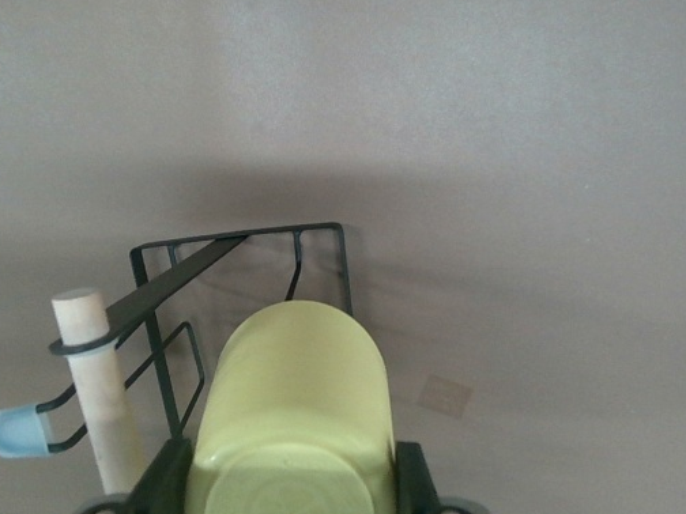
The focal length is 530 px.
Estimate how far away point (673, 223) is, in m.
0.294
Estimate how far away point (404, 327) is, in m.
0.325
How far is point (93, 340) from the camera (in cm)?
15.5
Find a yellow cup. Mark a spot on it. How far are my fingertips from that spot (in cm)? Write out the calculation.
Where the fingertips would meet: pixel (296, 467), depth: about 16.4 cm
Yellow cup: pixel (290, 487), depth: about 13.6 cm
Ahead = object depth - fingertip depth = 13.6 - 16.4 = -2.8 cm
Right of the fingertips: about 0.0 cm
Down from the fingertips: about -0.5 cm
Distance = sqrt(ahead^2 + right^2 + down^2) = sqrt((-2.8)^2 + 0.0^2 + (-0.5)^2) = 2.8 cm
